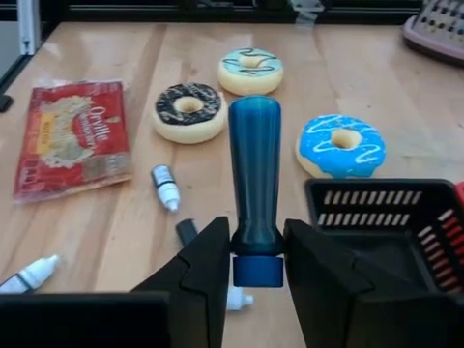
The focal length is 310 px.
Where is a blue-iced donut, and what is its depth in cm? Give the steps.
Pixel: (338, 144)
Edge pixels: (296, 146), (384, 146)
Size in pixels = 384 - 296 = 88 px
True size ~ 8.2 cm
Distance = focal length * true size / size in pixels = 310 * 8.2 / 88 = 28.9 cm
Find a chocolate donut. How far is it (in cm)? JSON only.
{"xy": [189, 108], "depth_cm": 33.6}
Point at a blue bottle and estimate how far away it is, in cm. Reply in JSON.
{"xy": [254, 174], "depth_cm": 10.4}
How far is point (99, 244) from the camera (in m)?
0.258
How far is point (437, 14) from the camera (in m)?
0.425
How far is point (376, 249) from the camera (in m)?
0.253
